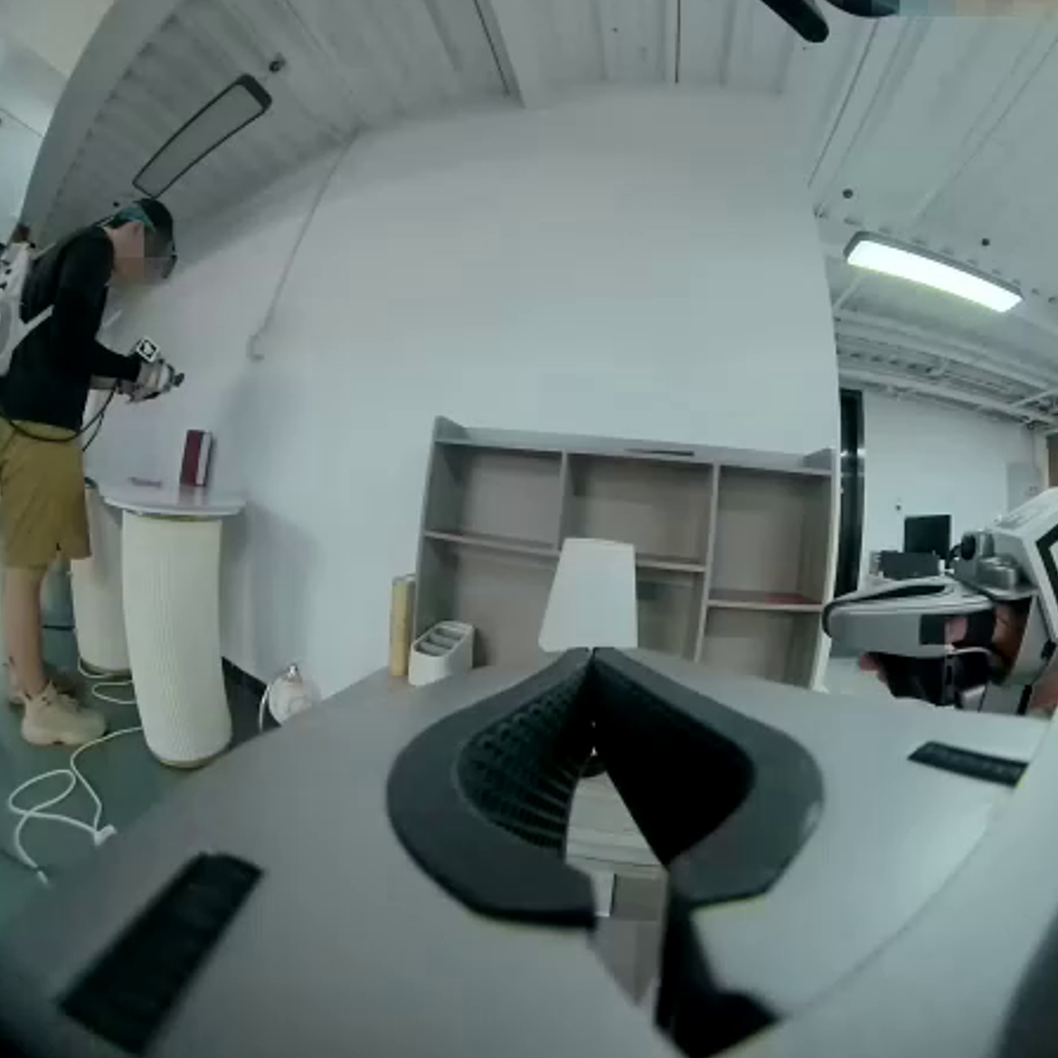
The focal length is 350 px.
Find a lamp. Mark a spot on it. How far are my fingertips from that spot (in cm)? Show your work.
Where the fingertips would meet: at (604, 645), depth ≈ 11.0 cm
Lamp: at (593, 605), depth ≈ 52.5 cm
Ahead = object depth - fingertip depth = 52.5 - 11.0 = 41.5 cm
Right of the fingertips ≈ 1.3 cm
Down from the fingertips ≈ 13.6 cm
Distance = √(ahead² + right² + down²) = √(41.5² + 1.3² + 13.6²) = 43.7 cm
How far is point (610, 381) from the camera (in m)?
0.896
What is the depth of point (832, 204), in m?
1.458
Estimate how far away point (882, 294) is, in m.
2.225
